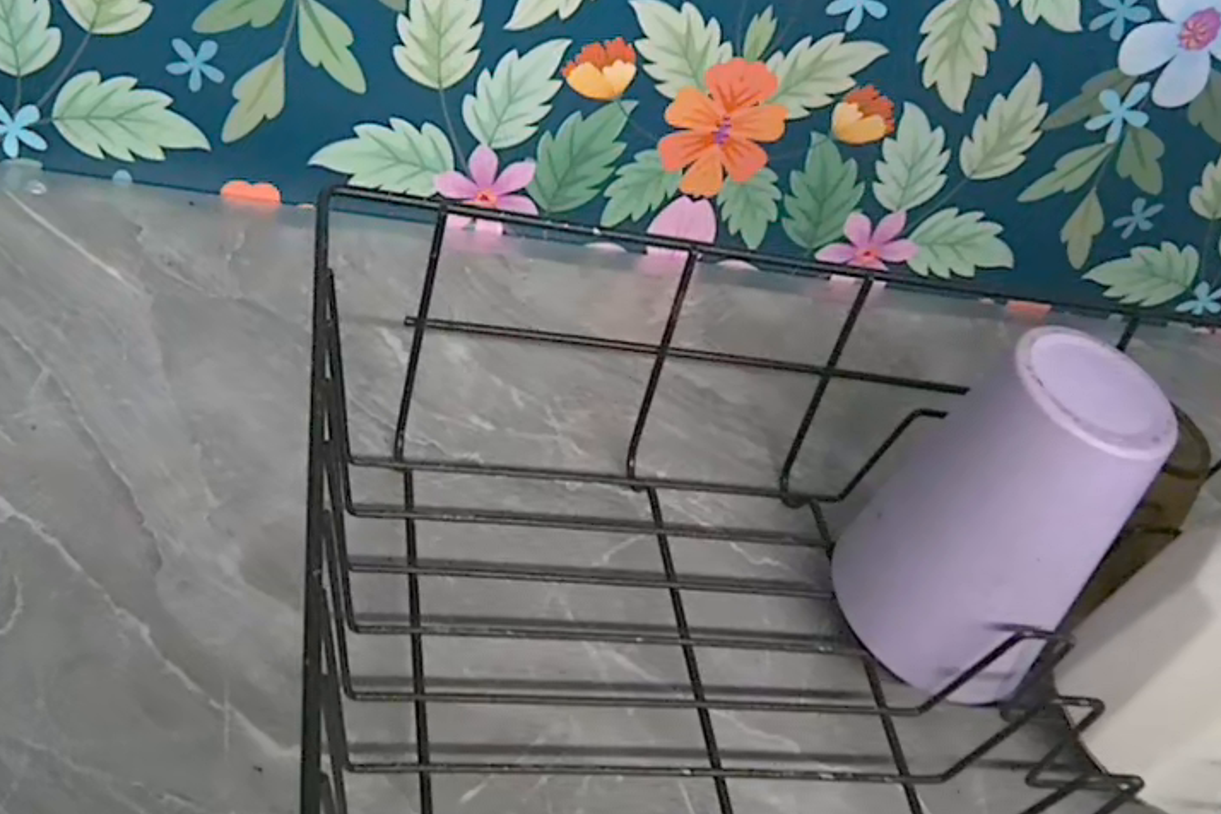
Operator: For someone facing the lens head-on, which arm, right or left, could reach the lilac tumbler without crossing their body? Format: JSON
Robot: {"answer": "left"}
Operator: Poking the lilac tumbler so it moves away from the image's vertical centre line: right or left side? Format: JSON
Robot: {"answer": "left"}
